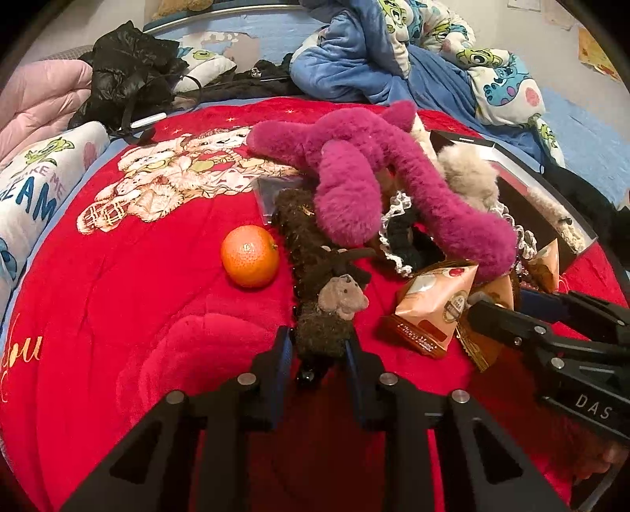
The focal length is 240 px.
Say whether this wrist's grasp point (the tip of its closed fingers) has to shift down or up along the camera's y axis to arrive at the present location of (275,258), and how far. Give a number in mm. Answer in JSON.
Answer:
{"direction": "up", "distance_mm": 42}

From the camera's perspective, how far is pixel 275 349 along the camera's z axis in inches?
3.80

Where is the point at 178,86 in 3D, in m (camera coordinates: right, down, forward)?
(-0.554, -0.740, 0.639)

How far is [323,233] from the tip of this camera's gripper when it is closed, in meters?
0.056

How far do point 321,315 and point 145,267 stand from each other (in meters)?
0.136

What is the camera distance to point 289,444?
3.55 inches

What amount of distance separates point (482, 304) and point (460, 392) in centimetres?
6.8

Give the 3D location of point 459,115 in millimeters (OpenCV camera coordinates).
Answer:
(546, -583, 652)

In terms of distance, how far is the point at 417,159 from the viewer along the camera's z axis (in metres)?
0.141

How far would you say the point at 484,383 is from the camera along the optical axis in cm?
11.1

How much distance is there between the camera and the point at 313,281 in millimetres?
119

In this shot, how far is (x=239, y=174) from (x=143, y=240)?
0.129m

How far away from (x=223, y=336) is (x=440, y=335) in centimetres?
11.8

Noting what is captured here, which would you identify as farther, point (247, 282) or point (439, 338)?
point (247, 282)

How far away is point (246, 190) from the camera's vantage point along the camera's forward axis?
0.719ft

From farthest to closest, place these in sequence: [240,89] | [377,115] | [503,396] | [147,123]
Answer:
[240,89] → [147,123] → [377,115] → [503,396]

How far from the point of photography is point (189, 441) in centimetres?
5.3

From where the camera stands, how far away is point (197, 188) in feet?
0.716

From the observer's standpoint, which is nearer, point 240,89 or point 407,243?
point 407,243

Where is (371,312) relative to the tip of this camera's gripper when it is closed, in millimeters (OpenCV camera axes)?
(34, -9, 11)

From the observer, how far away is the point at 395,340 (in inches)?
5.13

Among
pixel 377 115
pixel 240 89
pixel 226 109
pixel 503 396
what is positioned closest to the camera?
pixel 503 396

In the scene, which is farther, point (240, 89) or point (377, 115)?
point (240, 89)

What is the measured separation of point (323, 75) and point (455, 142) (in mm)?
472

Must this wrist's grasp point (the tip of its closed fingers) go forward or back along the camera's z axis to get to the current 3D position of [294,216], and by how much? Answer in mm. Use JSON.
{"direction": "forward", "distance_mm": 20}

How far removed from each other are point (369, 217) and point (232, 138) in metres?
0.317

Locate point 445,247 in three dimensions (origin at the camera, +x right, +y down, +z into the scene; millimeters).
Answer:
(75, -13, 125)
